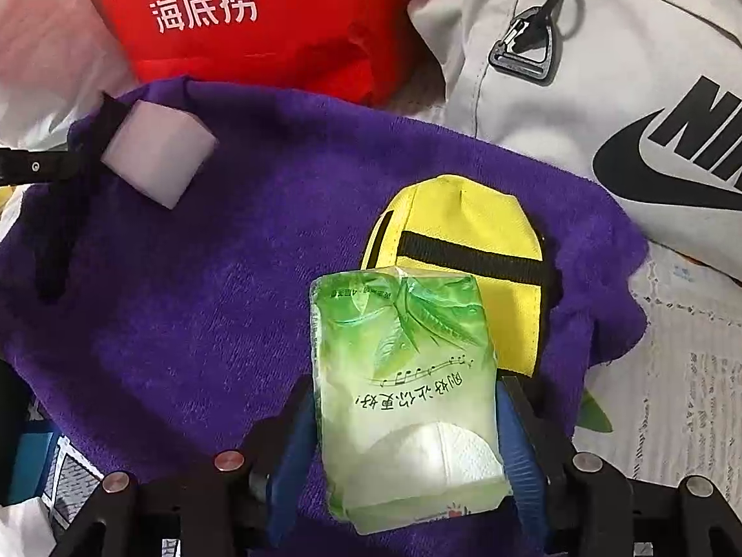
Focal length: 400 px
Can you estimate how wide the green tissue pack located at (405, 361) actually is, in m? 0.05 m.
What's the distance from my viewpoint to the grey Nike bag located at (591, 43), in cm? 14 cm.
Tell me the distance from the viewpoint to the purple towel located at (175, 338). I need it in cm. 16 cm.
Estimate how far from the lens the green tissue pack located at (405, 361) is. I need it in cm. 11 cm.
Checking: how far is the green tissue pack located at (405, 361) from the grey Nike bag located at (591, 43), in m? 0.16 m.
